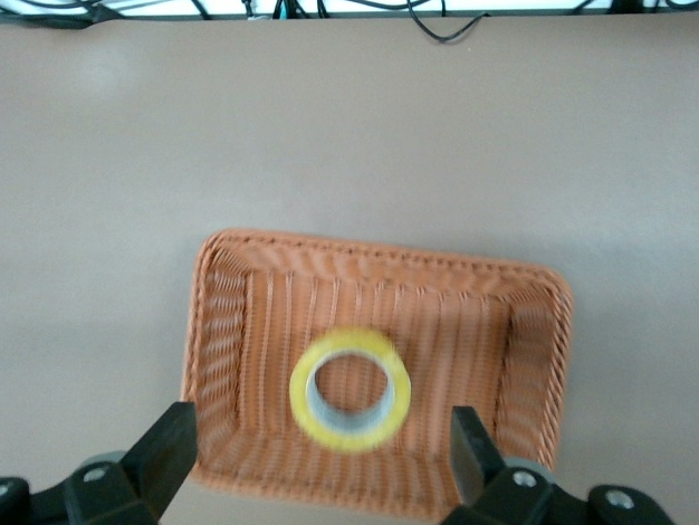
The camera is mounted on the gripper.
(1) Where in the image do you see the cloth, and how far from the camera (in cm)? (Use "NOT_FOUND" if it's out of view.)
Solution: NOT_FOUND
